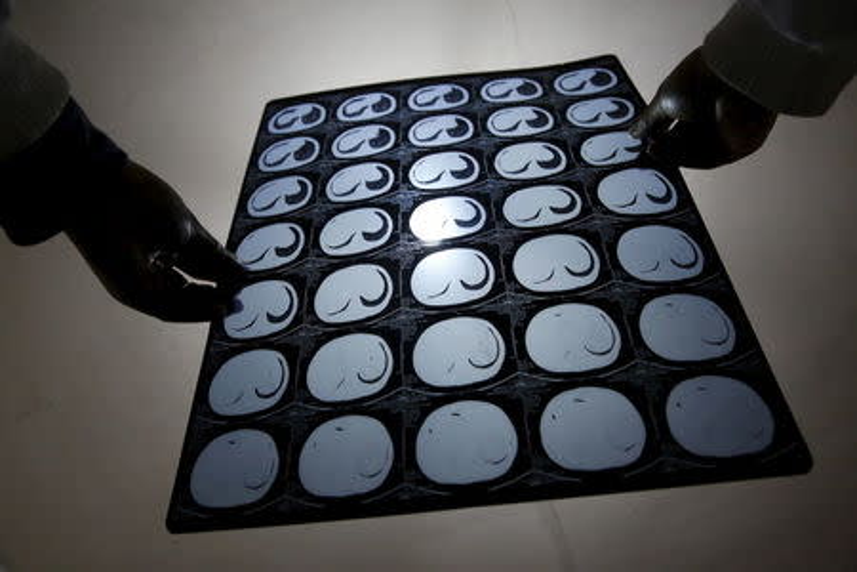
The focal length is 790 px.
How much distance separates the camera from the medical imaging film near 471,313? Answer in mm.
536 mm

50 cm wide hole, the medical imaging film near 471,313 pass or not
yes

